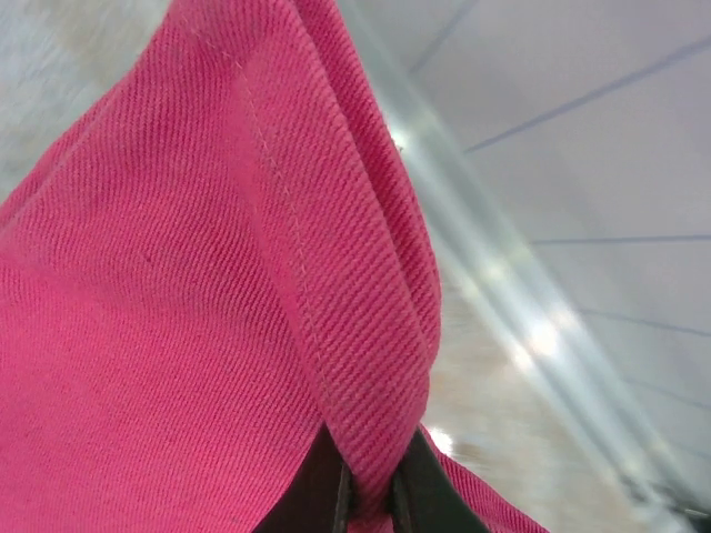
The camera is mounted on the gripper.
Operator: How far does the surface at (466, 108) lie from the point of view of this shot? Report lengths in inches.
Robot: about 10.3 in
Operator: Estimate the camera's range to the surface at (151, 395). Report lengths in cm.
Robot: about 12.2 cm
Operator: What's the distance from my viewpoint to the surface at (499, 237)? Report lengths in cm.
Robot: about 28.5 cm
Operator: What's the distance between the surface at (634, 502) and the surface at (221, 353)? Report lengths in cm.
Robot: about 31.8 cm
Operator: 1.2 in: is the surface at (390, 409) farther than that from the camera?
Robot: yes
